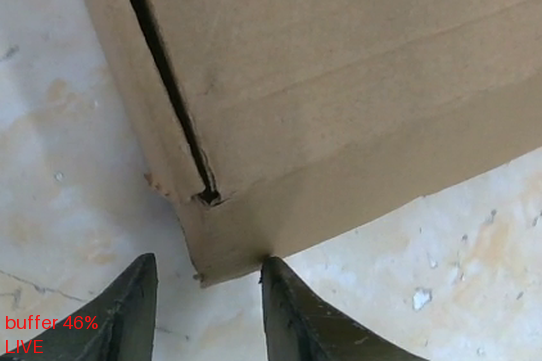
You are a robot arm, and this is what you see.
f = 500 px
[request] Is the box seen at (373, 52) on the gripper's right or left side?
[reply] right
